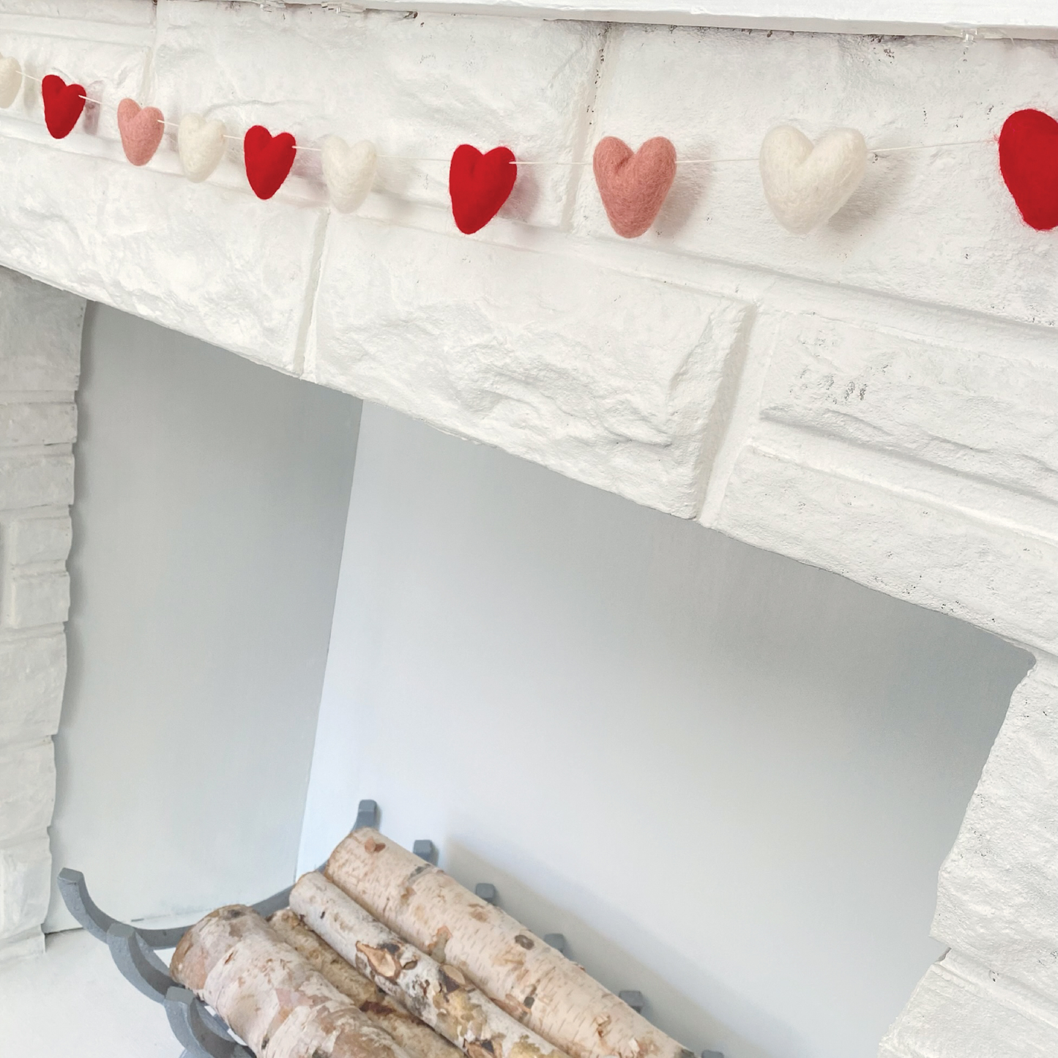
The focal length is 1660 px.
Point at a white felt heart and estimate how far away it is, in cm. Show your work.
Pixel: (810, 175)
Opposite edges: (768, 203), (862, 139)
Size in the image = √((862 − 768)² + (203 − 139)²) = 114 px
Real size ≈ 4.8 cm
Depth = focal length × real size / size in the image = 1660 × 4.8 / 114 = 69.9 cm
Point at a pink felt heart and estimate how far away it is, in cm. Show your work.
Pixel: (634, 181)
Opposite edges: (625, 237), (648, 140)
Size in the image = √((648 − 625)² + (237 − 140)²) = 100 px
Real size ≈ 4.6 cm
Depth = focal length × real size / size in the image = 1660 × 4.6 / 100 = 76.4 cm
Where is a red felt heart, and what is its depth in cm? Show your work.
Pixel: (479, 185)
Opposite edges: (463, 234), (493, 147)
Size in the image = √((493 − 463)² + (234 − 147)²) = 92 px
Real size ≈ 4.5 cm
Depth = focal length × real size / size in the image = 1660 × 4.5 / 92 = 81.2 cm
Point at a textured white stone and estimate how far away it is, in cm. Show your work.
Pixel: (532, 356)
Opposite edges: (320, 289), (723, 413)
Size in the image = √((723 − 320)² + (413 − 289)²) = 422 px
Real size ≈ 21.3 cm
Depth = focal length × real size / size in the image = 1660 × 21.3 / 422 = 83.8 cm
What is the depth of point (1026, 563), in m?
0.699
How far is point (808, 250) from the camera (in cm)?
73.6
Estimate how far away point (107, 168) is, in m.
1.092
